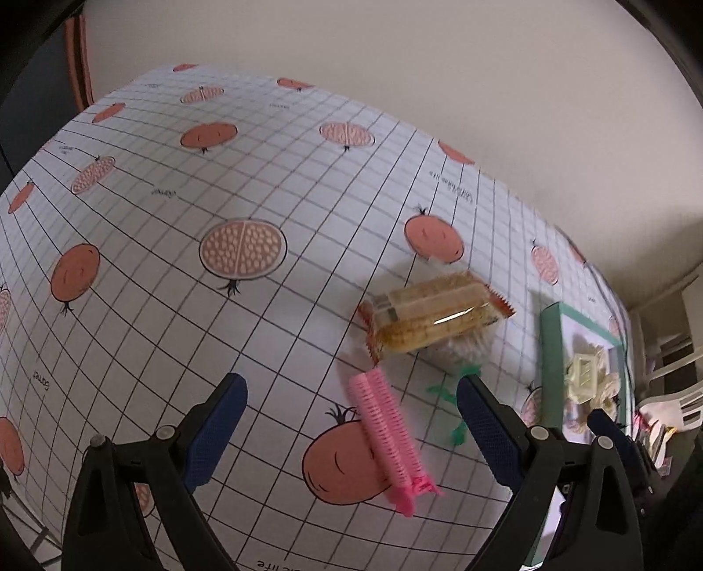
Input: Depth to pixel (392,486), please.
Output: 15.7 centimeters, roughly.
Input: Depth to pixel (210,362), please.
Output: 16.2 centimeters, roughly.
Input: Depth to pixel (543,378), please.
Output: 22.7 centimeters, roughly.
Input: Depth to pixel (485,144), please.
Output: 36.9 centimeters, roughly.
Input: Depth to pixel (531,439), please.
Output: 6.1 centimeters, roughly.
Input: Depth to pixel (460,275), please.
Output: 18.6 centimeters, roughly.
